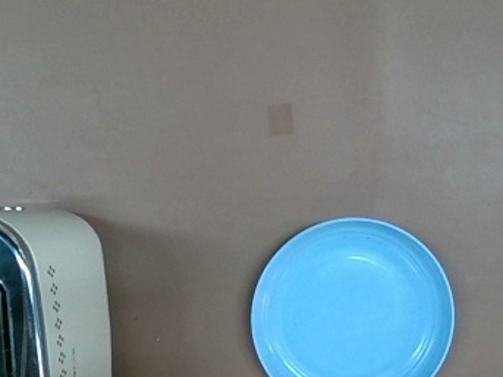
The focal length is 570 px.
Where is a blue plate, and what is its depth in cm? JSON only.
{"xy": [352, 313], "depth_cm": 56.9}
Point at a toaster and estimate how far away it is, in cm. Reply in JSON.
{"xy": [0, 286], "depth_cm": 38.5}
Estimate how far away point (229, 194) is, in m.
0.560
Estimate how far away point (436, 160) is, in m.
0.559
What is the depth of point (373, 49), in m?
0.545
